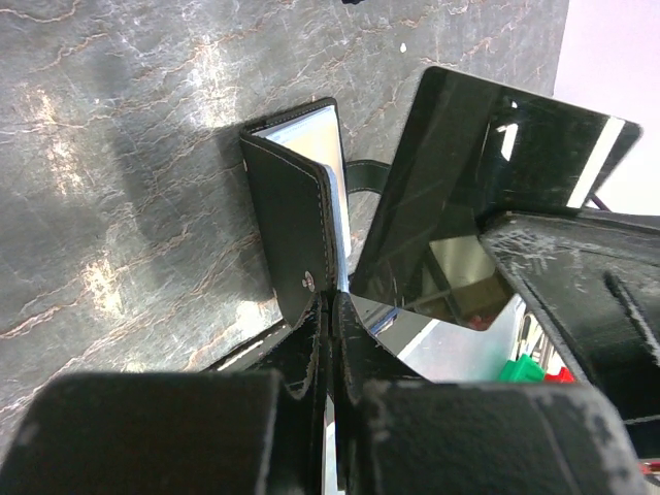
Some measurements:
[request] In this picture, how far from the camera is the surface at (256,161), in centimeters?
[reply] 17.5
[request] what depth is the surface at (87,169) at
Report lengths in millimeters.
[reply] 144
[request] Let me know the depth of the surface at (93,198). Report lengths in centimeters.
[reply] 14.8
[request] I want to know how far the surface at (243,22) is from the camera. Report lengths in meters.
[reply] 0.178
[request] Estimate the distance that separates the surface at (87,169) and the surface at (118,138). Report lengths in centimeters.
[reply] 1.6
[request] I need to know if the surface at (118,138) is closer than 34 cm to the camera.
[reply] Yes
